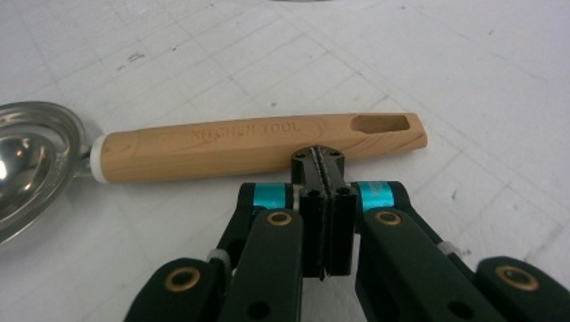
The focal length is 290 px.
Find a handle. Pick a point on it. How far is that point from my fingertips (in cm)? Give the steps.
Where the fingertips would meet: at (307, 183), depth ≈ 11.2 cm
Handle: at (256, 146), depth ≈ 10.5 cm
Forward = object depth - fingertip depth = 10.5 - 11.2 = -0.7 cm
Right of the fingertips ≈ -1.9 cm
Down from the fingertips ≈ -1.4 cm
Total distance = sqrt(forward^2 + right^2 + down^2) = sqrt((-0.7)^2 + (-1.9)^2 + (-1.4)^2) = 2.5 cm
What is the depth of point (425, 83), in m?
0.135
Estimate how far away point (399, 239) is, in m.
0.061
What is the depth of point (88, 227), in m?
0.110
